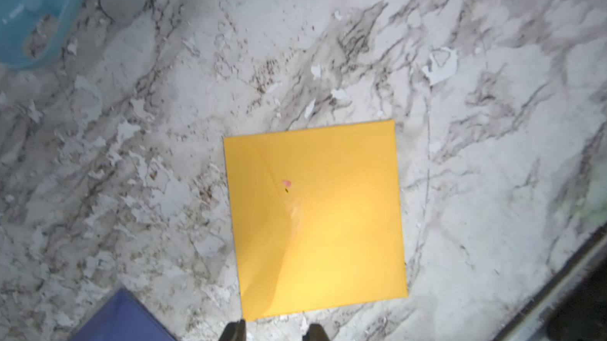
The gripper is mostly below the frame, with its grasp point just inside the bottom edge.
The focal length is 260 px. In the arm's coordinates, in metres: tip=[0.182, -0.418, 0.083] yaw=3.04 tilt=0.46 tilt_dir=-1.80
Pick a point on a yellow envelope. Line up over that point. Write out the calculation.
Yellow envelope: at (315, 219)
Where the gripper would land: (263, 269)
Gap right in the picture ≈ 0.034 m
Gap up in the picture ≈ 0.031 m
Picture right, in the arm's axes = (cos(yaw), sin(yaw)) = (cos(3.04), sin(3.04)) = (-0.995, 0.101)
Picture up, in the arm's axes = (-sin(yaw), cos(yaw)) = (-0.101, -0.995)
Move = gap right × picture right + gap up × picture up = 0.034 × (-0.995, 0.101) + 0.031 × (-0.101, -0.995) = (-0.037, -0.027) m
Target = tip + move = (0.182, -0.418) + (-0.037, -0.027) = (0.145, -0.445) m
Distance to move = √((-0.037)² + (-0.027)²) = 0.046 m
Already lined up (within 0.02 m)? 0.046 ≥ 0.02, so no
